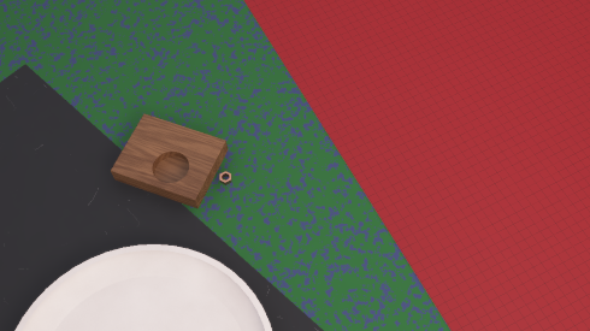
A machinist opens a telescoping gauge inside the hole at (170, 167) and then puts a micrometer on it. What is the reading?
0.031 m
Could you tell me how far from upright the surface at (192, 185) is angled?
90°
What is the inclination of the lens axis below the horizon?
60°
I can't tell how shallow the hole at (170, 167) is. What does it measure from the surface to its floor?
0.009 m
